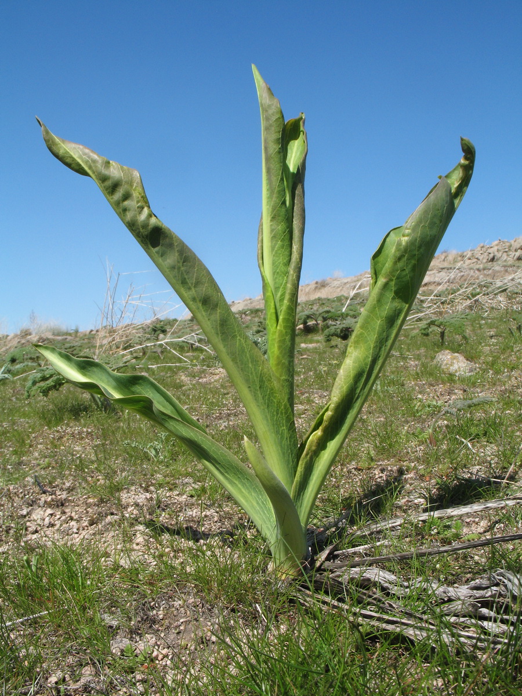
The physical width of the green plant at pixel (243,362) comes out to 31.3 cm.
The span of the green plant at pixel (243,362) along its longest direction is 44.1 cm.
The broad green leaf at pixel (378,326) lies at a distance from the green plant at pixel (243,362) of about 11.9 cm.
The estimate for the length of the broad green leaf at pixel (378,326) is 34.9 cm.
